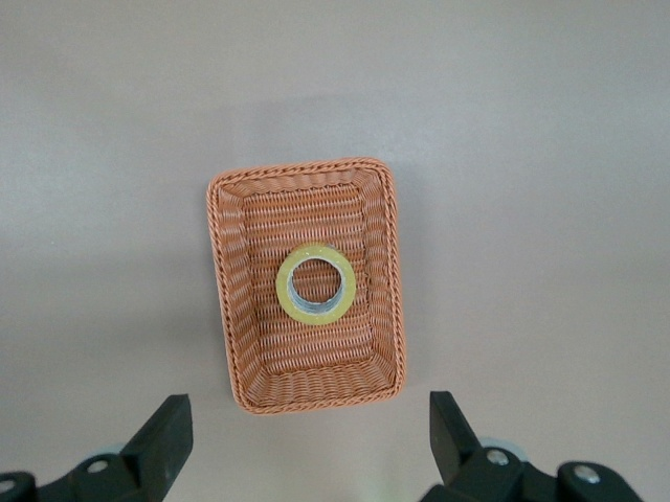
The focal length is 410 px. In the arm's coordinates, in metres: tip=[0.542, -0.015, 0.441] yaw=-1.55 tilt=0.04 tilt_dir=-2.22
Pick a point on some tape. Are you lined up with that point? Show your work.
Tape: at (310, 313)
Going straight down, the gripper lands at: (318, 256)
Gap right in the picture: about -0.014 m
Gap up in the picture: about -0.081 m
Picture right, in the arm's axes = (cos(yaw), sin(yaw)) = (cos(-1.55), sin(-1.55)) = (0.021, -1.000)
Picture up, in the arm's axes = (-sin(yaw), cos(yaw)) = (1.000, 0.021)
Move = gap right * picture right + gap up * picture up = -0.014 * (0.021, -1.000) + (-0.081) * (1.000, 0.021) = (-0.081, 0.012) m
New position = tip + move = (0.542, -0.015) + (-0.081, 0.012) = (0.461, -0.003) m
Distance to move = sqrt((-0.081)^2 + 0.012^2) = 0.082 m
Lined up (within 0.02 m)? 0.082 >= 0.02, so no
